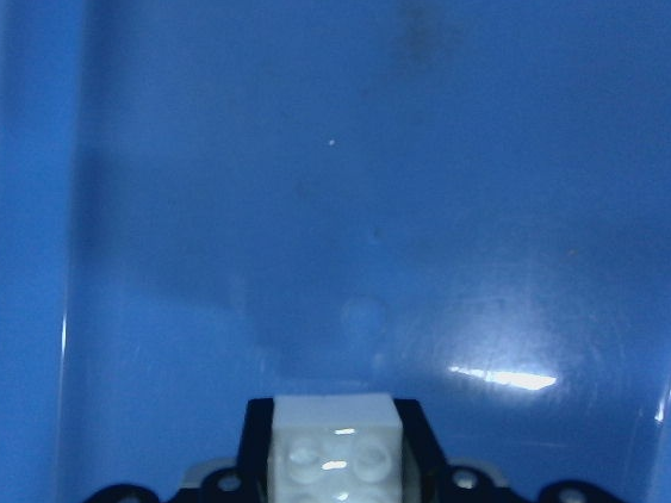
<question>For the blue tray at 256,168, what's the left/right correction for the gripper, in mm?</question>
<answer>Left by 24 mm.</answer>
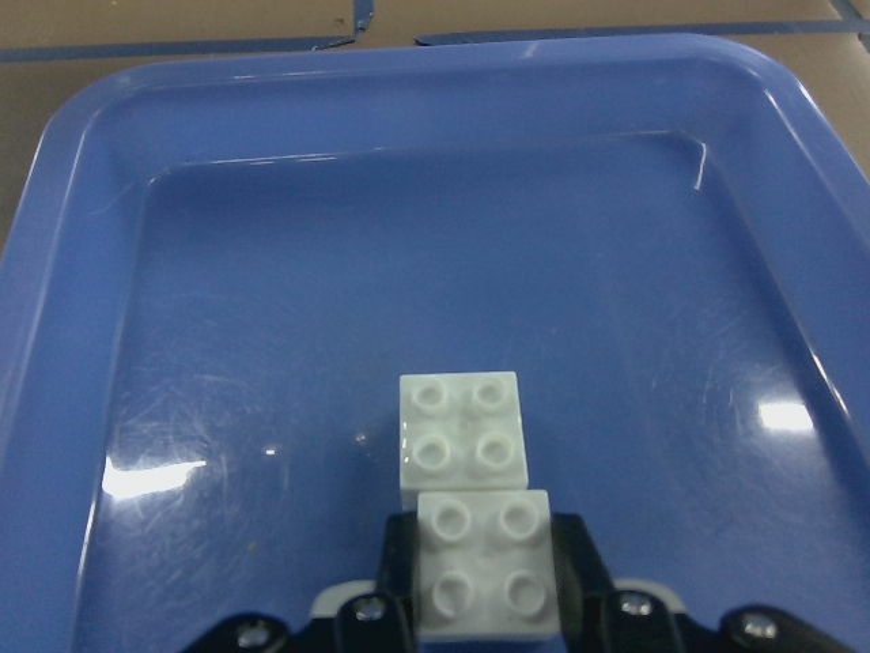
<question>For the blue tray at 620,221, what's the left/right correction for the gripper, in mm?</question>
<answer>Right by 54 mm.</answer>
